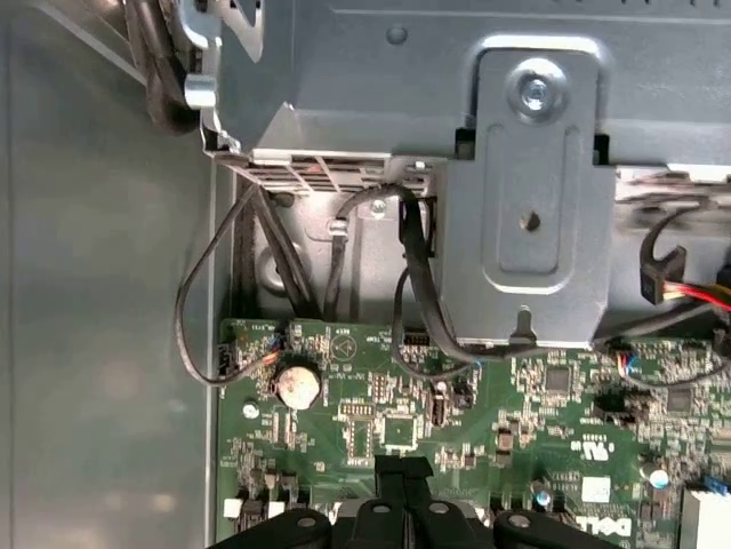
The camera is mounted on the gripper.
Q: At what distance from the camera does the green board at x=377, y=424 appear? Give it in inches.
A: 8.6
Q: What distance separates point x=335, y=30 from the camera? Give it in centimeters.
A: 12.8
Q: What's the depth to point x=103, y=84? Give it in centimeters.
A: 12.6
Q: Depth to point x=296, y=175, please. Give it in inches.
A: 6.9
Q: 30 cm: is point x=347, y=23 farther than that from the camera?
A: no
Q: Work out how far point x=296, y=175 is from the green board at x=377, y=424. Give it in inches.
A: 4.8
